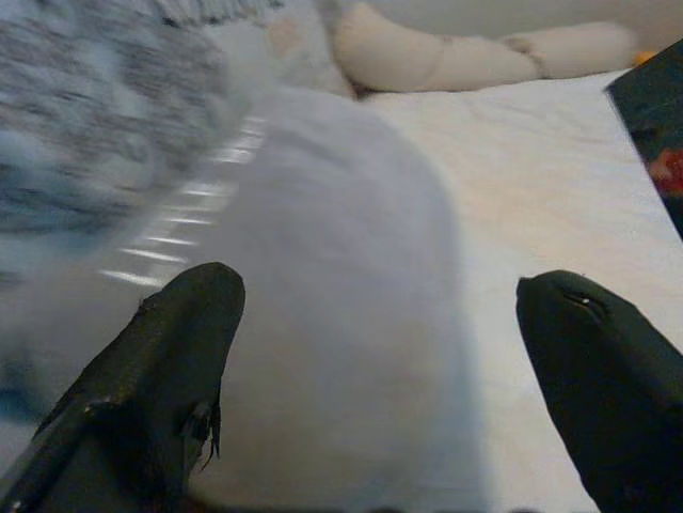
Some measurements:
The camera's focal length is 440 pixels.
Less than 7 inches from the camera: is that where the surface at <121, 200> is?
Answer: no
What's the range from the camera to the surface at <28, 283>?
Answer: about 7.1 inches
What is the distance between the surface at <44, 123> and the surface at <82, 299>, measured point to point?
Answer: about 3.8 inches
Does the surface at <644, 494> fall at a range of less than 1 inch from the camera?
Answer: no
Estimate how far from the lens the surface at <44, 123> is.
Answer: about 8.1 inches
Which object has the greater depth, the surface at <379, 126> or the surface at <82, 299>?
Answer: the surface at <379, 126>
Q: distance between the surface at <121, 200> and the surface at <379, 126>?
Answer: about 7.6 inches
Give me the range from the camera to the surface at <152, 182>.
Answer: about 10.9 inches
